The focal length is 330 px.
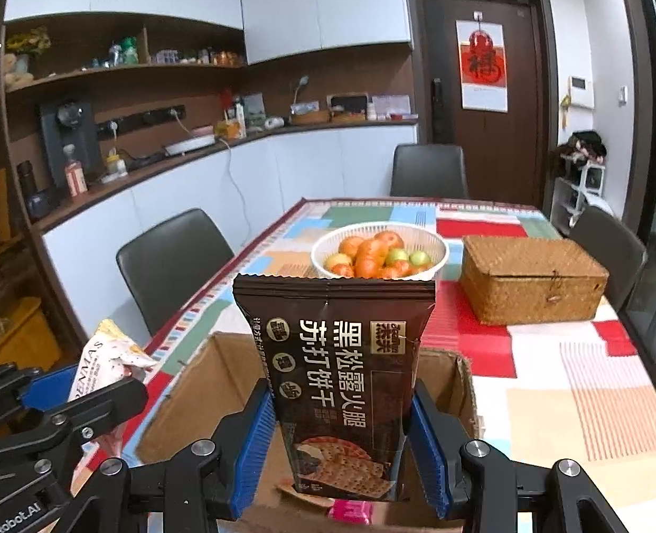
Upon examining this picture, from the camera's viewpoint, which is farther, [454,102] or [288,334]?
[454,102]

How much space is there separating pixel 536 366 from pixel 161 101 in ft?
6.636

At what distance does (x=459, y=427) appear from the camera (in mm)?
85

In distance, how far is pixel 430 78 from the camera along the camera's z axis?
1.935 m

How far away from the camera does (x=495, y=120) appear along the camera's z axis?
1.936m

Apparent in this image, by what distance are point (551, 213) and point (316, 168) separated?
5.513ft

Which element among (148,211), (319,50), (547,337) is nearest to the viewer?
(547,337)

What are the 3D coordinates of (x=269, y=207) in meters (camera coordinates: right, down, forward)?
(-0.365, -0.367, 1.987)

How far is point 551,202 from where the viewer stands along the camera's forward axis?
1.901 meters

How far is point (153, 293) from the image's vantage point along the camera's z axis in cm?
80.9

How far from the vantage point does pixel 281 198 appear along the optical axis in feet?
7.037

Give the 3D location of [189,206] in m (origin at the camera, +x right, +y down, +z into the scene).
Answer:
(-0.596, -0.270, 1.310)

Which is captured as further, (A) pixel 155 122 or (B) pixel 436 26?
(B) pixel 436 26

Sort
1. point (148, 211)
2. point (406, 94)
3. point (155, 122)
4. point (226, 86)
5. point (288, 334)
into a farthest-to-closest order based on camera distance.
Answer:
point (226, 86)
point (406, 94)
point (155, 122)
point (148, 211)
point (288, 334)

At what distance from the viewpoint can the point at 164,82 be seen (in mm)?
1497

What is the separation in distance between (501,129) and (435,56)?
0.695 metres

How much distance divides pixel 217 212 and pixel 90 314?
0.806 m

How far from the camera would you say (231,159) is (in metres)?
1.571

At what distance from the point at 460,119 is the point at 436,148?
0.726 m

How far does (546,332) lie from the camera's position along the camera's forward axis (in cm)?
44.1

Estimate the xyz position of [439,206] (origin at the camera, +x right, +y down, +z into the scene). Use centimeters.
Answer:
(36.8, -20.4, 103.3)

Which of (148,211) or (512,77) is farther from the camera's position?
(512,77)

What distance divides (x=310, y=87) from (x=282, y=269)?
1.787 metres
